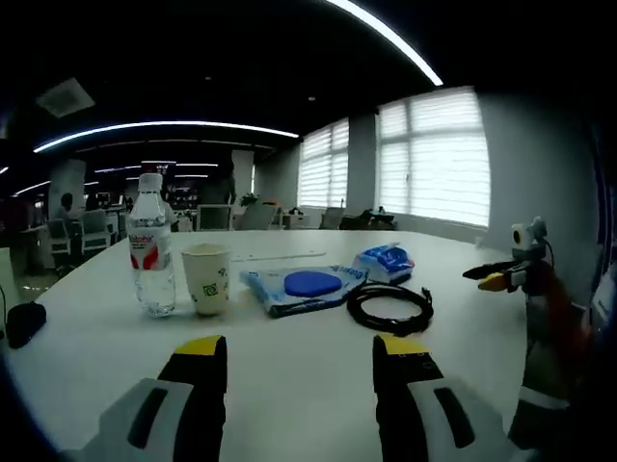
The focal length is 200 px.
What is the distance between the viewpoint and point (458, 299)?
0.299 m

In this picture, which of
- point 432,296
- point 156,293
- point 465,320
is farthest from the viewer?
point 432,296

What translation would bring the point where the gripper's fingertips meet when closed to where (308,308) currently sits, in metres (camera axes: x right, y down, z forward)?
(0.007, 0.039, 0.151)

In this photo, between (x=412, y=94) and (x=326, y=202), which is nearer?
(x=412, y=94)

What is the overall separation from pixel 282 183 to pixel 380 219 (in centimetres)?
396.6

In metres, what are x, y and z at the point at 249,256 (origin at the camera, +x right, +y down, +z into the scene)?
(-0.154, 0.033, 0.546)

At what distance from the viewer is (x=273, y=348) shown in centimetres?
18.8

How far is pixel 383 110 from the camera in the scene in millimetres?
2606

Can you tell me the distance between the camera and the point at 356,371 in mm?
158

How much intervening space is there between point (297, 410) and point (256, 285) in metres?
0.204

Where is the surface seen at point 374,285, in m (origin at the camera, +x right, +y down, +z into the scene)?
(0.133, 0.079, 0.375)

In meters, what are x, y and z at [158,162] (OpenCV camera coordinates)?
(-2.401, -1.345, 2.502)

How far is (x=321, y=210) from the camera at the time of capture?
13.691 ft

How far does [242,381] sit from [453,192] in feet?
8.245

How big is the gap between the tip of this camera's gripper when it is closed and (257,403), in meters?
0.077

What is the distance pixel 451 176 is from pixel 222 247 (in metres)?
2.496

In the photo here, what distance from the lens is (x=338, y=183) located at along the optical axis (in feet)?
12.484

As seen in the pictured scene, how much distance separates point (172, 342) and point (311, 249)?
0.554 m

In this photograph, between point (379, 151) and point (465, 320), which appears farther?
point (379, 151)

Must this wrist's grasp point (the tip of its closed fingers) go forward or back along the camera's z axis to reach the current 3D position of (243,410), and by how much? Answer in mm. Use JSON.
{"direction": "back", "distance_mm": 18}

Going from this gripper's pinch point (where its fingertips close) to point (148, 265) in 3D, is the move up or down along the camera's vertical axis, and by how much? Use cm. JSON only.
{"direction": "up", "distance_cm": 2.6}

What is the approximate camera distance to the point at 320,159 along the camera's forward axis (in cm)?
429.8

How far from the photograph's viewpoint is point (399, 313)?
0.269 metres

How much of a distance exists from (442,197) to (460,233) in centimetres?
47.8

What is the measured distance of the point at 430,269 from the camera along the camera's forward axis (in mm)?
521

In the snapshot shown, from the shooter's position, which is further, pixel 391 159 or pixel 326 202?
pixel 326 202

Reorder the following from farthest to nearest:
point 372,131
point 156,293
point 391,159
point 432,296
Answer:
1. point 372,131
2. point 391,159
3. point 432,296
4. point 156,293
